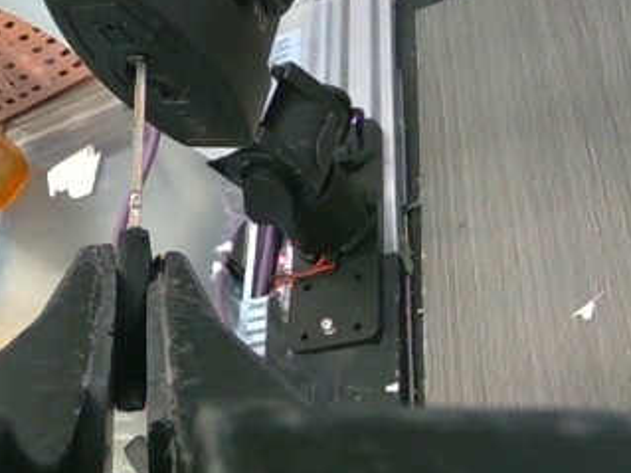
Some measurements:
Say the depth of the surface at x=469, y=230.
about 614 mm
Can you tell how far the surface at x=349, y=72 is from the camera?
about 766 mm
How far is the surface at x=489, y=157 from me, looking through this camera?
about 641 mm
